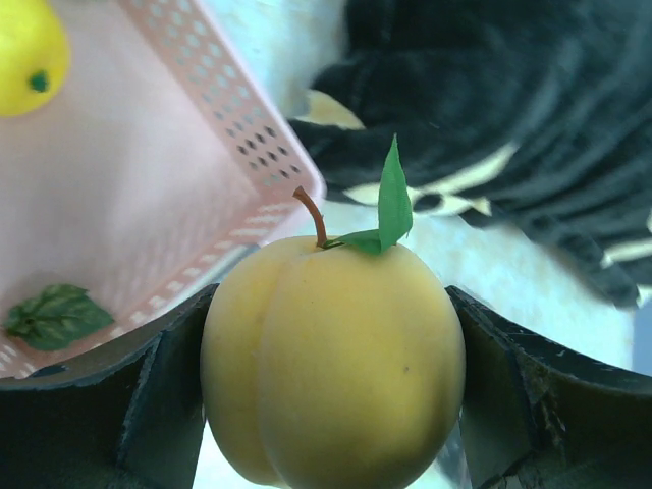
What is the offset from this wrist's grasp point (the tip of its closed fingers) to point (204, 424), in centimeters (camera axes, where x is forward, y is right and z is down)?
(-2.7, -4.0, 3.6)

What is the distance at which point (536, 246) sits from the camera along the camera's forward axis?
21.80 inches

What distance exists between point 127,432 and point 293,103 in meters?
0.321

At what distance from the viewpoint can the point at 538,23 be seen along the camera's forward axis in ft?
0.851

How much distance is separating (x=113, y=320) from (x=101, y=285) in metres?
0.025

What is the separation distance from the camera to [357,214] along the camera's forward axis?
1.272 feet

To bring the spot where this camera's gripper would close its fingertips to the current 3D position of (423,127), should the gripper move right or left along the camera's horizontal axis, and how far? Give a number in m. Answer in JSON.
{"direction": "right", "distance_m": 0.063}

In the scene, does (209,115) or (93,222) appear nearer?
(93,222)

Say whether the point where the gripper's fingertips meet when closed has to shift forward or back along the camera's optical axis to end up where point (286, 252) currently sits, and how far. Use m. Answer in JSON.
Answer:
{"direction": "back", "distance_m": 0.038}

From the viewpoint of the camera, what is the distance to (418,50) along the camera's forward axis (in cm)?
27.7

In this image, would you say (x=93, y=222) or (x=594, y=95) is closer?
(x=93, y=222)

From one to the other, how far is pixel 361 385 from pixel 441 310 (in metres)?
0.032

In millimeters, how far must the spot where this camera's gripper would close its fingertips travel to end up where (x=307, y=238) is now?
38

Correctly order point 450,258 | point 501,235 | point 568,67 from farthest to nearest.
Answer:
point 501,235 > point 450,258 > point 568,67

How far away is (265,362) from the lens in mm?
91

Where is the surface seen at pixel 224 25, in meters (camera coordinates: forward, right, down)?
(0.322, -0.087, -0.179)

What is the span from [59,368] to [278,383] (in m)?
0.044

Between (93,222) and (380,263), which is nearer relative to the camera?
(380,263)

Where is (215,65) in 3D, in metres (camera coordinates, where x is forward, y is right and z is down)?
(0.253, -0.074, -0.115)

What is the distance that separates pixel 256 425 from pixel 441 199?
1.016 feet

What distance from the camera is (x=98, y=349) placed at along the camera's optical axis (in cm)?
9.0

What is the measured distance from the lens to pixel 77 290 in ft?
0.834

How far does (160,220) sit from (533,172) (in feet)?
0.988

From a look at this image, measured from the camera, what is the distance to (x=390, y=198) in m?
0.112

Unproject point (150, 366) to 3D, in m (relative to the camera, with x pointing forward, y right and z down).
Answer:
(0.087, -0.040, 0.027)

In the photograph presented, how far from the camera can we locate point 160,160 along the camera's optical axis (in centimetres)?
28.9

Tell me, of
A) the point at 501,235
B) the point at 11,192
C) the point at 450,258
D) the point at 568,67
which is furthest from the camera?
the point at 501,235
